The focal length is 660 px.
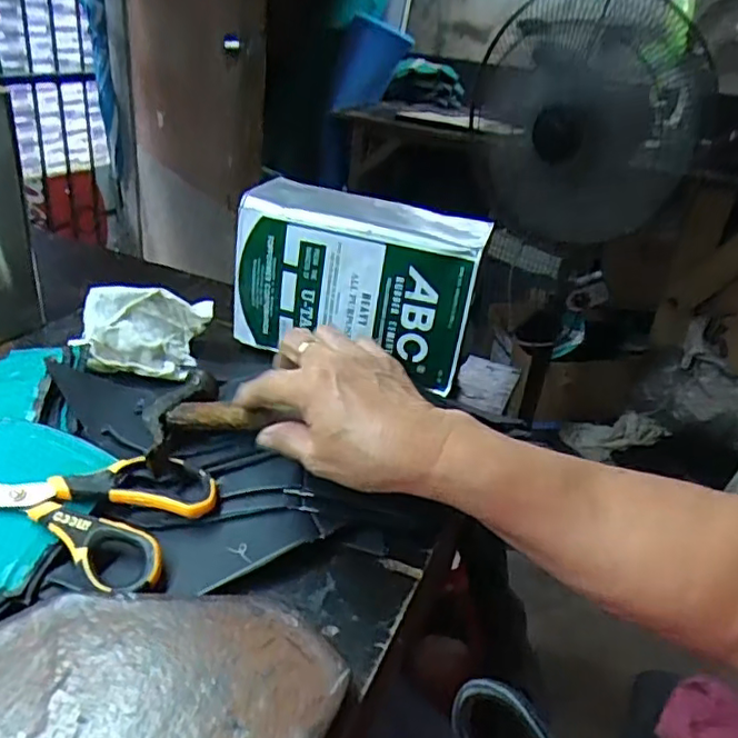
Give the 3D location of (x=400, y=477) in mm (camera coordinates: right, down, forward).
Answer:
(17, 58, 354)

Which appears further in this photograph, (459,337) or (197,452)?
(459,337)

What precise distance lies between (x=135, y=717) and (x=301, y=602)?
0.387 ft

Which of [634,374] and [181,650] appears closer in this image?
[181,650]

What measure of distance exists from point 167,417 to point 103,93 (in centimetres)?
195.8

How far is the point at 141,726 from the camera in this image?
31.6 centimetres

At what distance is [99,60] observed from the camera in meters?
2.007

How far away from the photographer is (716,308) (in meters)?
1.722

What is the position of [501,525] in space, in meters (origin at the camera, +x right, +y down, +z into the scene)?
(0.072, 0.085, 0.361)

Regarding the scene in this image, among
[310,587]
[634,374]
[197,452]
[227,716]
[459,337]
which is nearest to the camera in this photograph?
[227,716]

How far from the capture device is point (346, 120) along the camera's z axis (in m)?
2.062

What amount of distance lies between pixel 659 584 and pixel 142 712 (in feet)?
0.887

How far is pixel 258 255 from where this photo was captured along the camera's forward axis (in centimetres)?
62.2

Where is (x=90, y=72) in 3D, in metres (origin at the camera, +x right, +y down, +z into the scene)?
(-0.862, -0.917, 2.047)

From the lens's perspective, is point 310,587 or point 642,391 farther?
point 642,391

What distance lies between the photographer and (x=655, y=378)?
1.816 metres

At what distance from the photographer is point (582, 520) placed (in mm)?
352

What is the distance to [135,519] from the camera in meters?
0.442

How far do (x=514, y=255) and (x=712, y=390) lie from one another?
0.723 meters

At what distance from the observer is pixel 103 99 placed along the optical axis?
6.827 ft

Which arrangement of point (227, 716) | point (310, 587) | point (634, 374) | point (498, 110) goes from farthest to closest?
1. point (498, 110)
2. point (634, 374)
3. point (310, 587)
4. point (227, 716)

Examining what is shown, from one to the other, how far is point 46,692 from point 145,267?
60.4 cm

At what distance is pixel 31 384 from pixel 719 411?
67.83 inches
